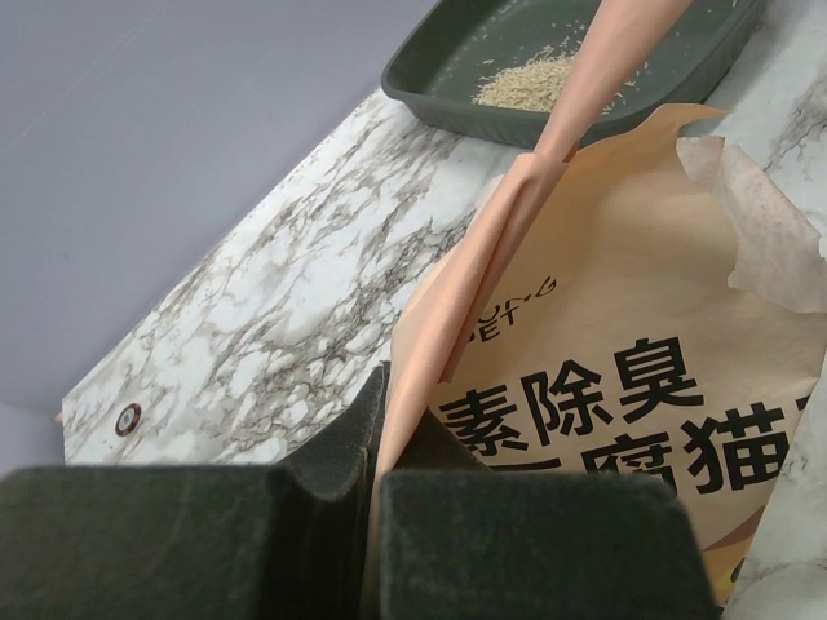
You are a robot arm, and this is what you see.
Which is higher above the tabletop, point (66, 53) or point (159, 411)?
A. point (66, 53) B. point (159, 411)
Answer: A
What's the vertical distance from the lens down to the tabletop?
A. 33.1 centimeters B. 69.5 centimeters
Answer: A
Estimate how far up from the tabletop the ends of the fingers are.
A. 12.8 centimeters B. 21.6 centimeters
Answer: B
